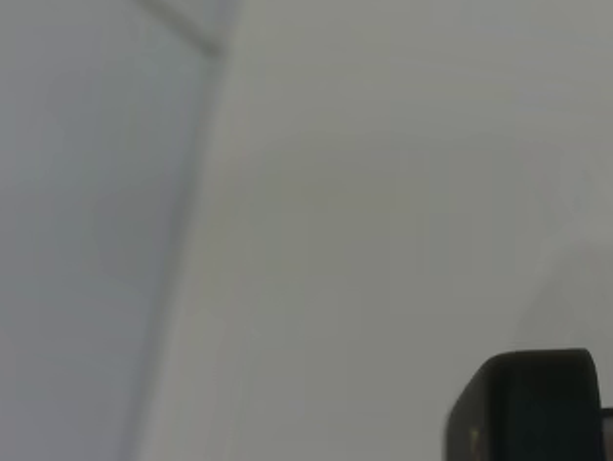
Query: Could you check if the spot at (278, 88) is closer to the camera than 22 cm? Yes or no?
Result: No.
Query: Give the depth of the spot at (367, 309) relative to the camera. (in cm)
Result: 39.5 cm.
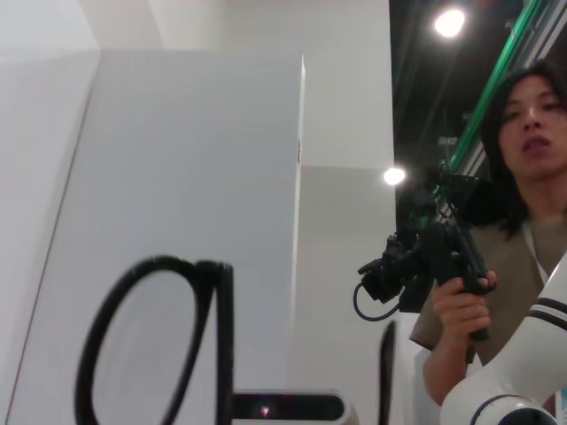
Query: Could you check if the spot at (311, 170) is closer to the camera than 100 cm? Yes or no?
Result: No.
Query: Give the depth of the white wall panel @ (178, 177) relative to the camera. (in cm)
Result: 87.6 cm.
